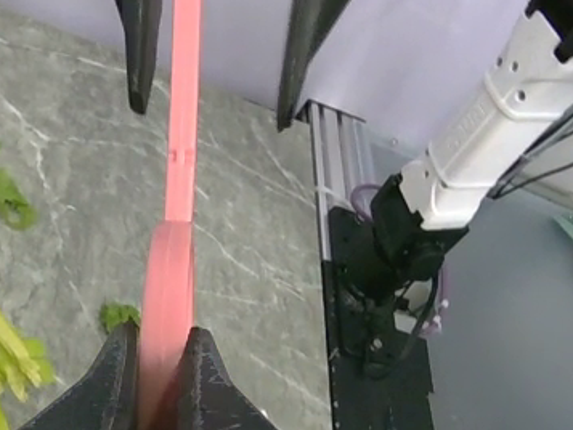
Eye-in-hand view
**Estimate the camera's range to the point at 570,13. Answer in centimeters. Round it.**
45

**am i right that the point at 138,390 is further from camera than the point at 341,292
Return a boolean.**
false

**nearer the camera? the point at 549,190 or the point at 239,95**
point at 239,95

**what's the real distance the point at 570,13 to the point at 318,352
Answer in centimeters. Round it.**
36

**How far into the scene is the point at 265,294, counting from the camera? Answer in centimeters. Round it.**
64

**Along the viewing direction, how far away is the point at 318,352? Answer in centimeters. Round it.**
63

**how far is it the point at 341,292 to the point at 239,95
Answer in centimeters. Round it.**
33

